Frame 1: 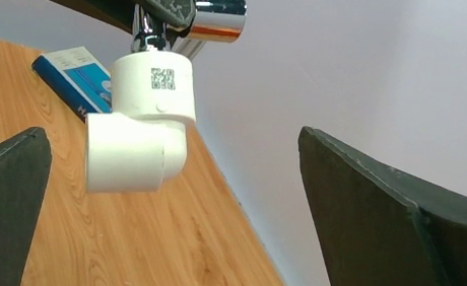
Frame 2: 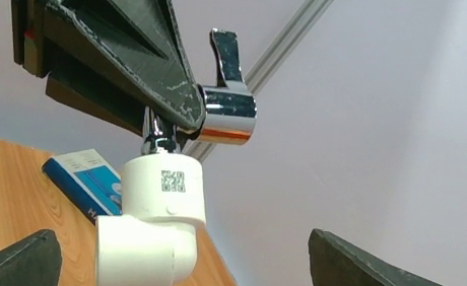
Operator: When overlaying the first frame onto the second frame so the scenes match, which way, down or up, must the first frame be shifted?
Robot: down
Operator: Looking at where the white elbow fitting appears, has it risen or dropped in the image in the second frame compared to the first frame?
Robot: dropped
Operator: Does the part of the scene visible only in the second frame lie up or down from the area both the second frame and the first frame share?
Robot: up
